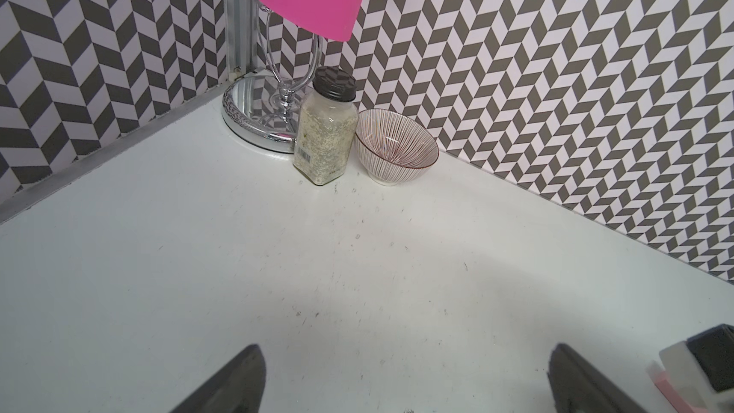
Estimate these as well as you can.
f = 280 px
Which of the gripper's sides, left or right, faces away from the spice jar from the wrist camera's view? -> Right.
To close the sideways distance to the spice jar, should the arm shift left or right as seen by the wrist camera? -> Left.
